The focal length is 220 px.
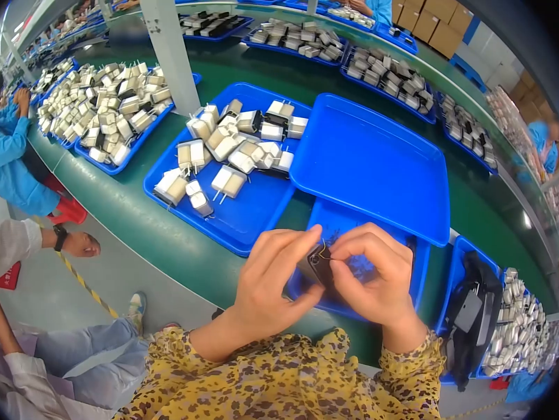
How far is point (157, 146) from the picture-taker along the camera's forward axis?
41.3 centimetres

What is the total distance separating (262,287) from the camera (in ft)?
0.571

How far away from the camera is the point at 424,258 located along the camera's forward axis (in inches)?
13.20

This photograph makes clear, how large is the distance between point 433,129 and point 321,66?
470mm

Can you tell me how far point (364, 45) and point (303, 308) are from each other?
1.238 metres

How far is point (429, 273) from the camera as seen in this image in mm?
323

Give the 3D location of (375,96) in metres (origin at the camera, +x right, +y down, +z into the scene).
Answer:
(0.329, -0.380, 0.603)

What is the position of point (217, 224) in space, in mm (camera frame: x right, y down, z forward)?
(-102, 25, 345)

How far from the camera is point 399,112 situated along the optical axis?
23.25 inches

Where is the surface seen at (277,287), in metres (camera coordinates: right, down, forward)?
(-0.001, 0.067, 0.177)

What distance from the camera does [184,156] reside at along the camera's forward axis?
332 millimetres

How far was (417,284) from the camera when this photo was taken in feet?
1.049

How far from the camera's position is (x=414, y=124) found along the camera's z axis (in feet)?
1.903

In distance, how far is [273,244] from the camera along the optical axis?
0.647ft
